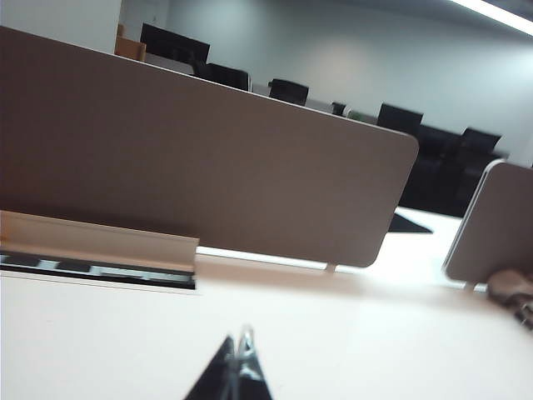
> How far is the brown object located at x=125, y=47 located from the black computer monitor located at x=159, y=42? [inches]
23.3 in
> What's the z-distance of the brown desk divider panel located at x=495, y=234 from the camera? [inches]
36.4 in
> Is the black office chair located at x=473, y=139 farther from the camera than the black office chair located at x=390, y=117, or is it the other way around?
the black office chair located at x=390, y=117
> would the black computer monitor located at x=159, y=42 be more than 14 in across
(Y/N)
N
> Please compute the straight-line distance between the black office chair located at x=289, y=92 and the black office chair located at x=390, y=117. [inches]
58.5 in
